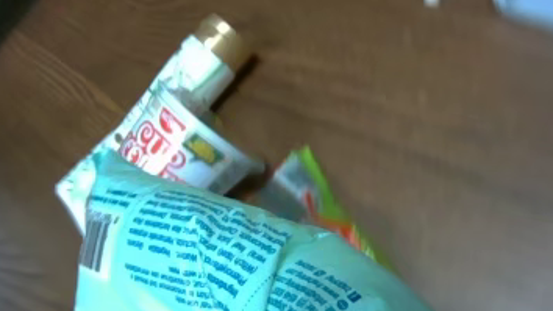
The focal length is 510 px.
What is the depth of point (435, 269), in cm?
32.0
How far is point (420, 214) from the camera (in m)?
0.34
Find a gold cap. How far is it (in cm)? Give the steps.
Position in the image: (217, 36)
Edges: (203, 21), (244, 62)
Size in pixels = sqrt((244 - 203)**2 + (62 - 21)**2) = 58 px
Actual size ~ 4.5 cm
Distance = focal length * actual size / size in pixels = 510 * 4.5 / 58 = 39.6 cm
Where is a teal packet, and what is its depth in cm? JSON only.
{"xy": [211, 277], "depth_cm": 9.6}
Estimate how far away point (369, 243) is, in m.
0.34
